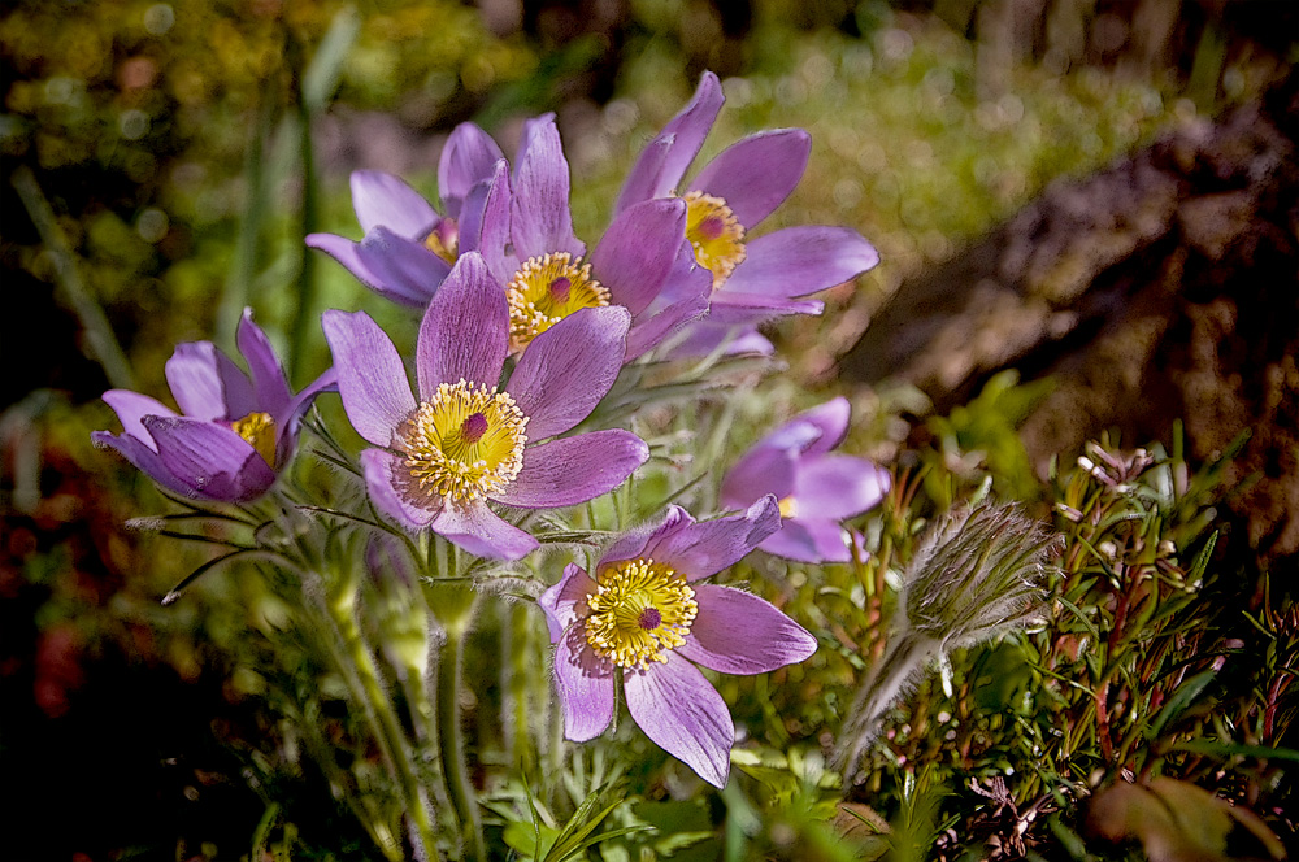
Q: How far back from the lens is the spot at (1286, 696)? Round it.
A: roughly 0.23 metres
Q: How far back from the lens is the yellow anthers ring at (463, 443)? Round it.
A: roughly 0.21 metres
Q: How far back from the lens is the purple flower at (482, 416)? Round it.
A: roughly 0.21 metres
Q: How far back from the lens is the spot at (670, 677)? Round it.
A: roughly 0.22 metres
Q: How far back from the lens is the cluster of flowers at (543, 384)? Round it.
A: roughly 0.21 metres
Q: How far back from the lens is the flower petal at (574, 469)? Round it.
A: roughly 0.21 metres
